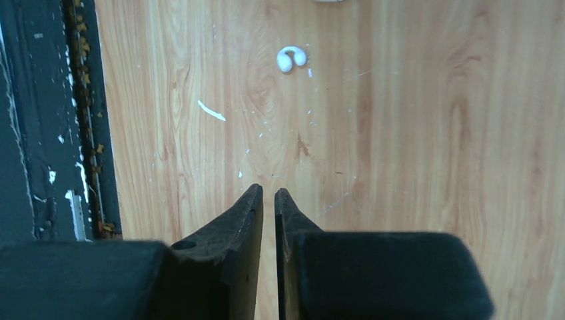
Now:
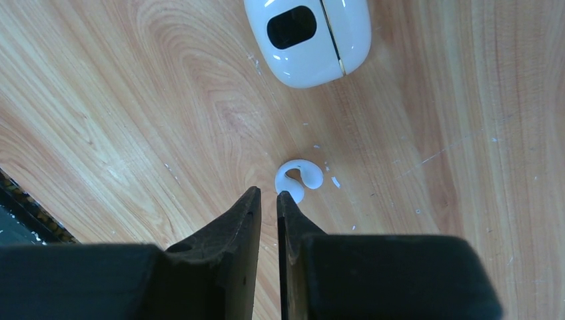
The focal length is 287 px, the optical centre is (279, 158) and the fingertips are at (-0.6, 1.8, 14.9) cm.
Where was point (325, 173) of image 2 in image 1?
[307, 61]
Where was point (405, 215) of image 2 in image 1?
[342, 111]
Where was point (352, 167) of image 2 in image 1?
[321, 66]
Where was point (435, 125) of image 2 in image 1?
[369, 53]
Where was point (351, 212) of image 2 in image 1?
[312, 98]
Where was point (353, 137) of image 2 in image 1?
[328, 44]
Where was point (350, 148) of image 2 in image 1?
[324, 51]
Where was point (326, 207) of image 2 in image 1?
[297, 89]
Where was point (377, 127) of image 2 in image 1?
[342, 44]
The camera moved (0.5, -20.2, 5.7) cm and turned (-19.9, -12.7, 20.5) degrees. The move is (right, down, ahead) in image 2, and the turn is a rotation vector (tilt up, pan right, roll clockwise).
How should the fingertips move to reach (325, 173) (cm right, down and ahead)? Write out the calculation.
Same point in image 1: (307, 61)
Lens distortion: small
Corrected for the turn = (307, 61) rotated by (19.9, 12.7, -20.5) degrees = (319, -94)
Disparity in y = -94 - 173 = -267 px
Pixels from centre = -94 - 158 = -252 px
Depth = (focal length * move down - pixels from centre * move ahead) / disparity = (287 * (-20.2) - (-252) * 5.7) / (-267) = (-5797.4 - (-1436.4)) / (-267) = -4361 / (-267) = 16.3 cm
Right of the camera = (x - centre x) * depth / focal length = (325 - 279) * 16.3 / 287 = 2.6 cm
Down from the camera = (y - centre y) * depth / focal length = (173 - 158) * 16.3 / 287 = 0.9 cm
From the fingertips = (right, down, depth) - fingertips = (2.6, 0.9, 16.3) - (-0.6, 1.8, 14.9) = (3.2, -0.9, 1.4) cm
Between the fingers? no
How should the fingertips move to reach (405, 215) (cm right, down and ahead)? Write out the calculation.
Same point in image 1: (342, 111)
Lens distortion: small
Corrected for the turn = (342, 111) rotated by (19.9, 12.7, -20.5) degrees = (381, -47)
Disparity in y = -47 - 215 = -262 px
Pixels from centre = -47 - 158 = -205 px
Depth = (focal length * move down - pixels from centre * move ahead) / disparity = (287 * (-20.2) - (-205) * 5.7) / (-262) = (-5797.4 - (-1168.5)) / (-262) = -4628.9 / (-262) = 17.7 cm
Right of the camera = (x - centre x) * depth / focal length = (405 - 279) * 17.7 / 287 = 7.8 cm
Down from the camera = (y - centre y) * depth / focal length = (215 - 158) * 17.7 / 287 = 3.5 cm
From the fingertips = (right, down, depth) - fingertips = (7.8, 3.5, 17.7) - (-0.6, 1.8, 14.9) = (8.4, 1.7, 2.8) cm
Between the fingers? no
